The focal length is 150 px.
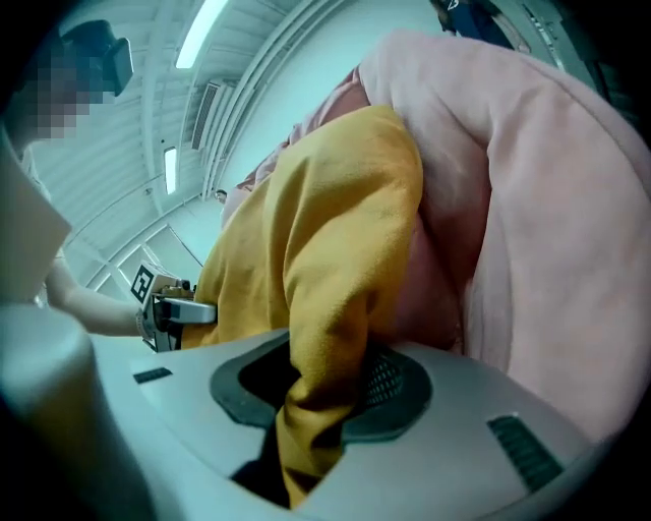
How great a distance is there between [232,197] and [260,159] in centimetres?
270.1

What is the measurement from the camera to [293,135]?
0.295 m

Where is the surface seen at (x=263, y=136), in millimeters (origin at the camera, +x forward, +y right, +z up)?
(2127, -1023, 2002)

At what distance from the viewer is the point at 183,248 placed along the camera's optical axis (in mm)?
3013

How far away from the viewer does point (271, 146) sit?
2204 mm

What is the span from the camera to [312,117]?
25.4 cm

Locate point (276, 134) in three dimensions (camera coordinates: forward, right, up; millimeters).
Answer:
(2039, -772, 1930)

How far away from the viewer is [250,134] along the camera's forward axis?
7.165 feet

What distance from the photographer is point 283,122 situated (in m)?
1.867

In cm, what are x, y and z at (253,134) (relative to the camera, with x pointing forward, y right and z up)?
(216.3, -124.7, 212.3)

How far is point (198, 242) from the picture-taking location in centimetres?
321.5

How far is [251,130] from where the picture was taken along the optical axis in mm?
2119

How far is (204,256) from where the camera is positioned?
128.18 inches
